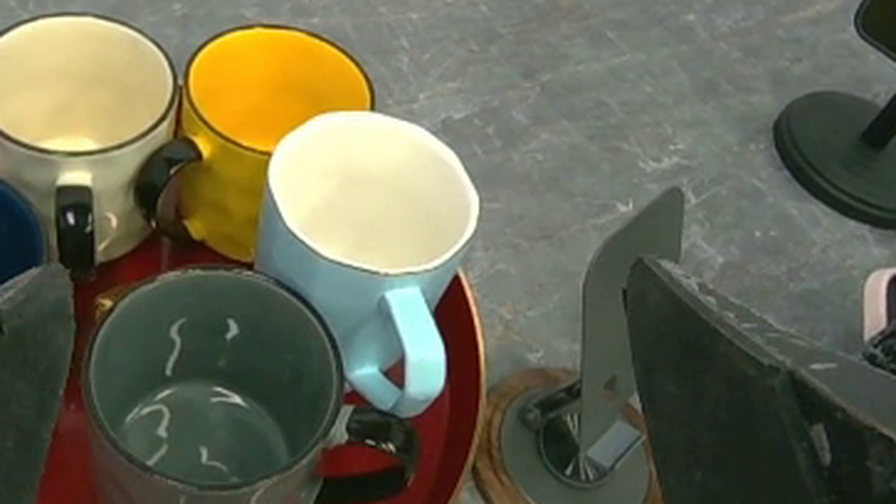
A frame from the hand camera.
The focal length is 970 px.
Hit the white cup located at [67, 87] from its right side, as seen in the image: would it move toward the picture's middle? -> No
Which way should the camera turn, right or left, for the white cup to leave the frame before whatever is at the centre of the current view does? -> Right
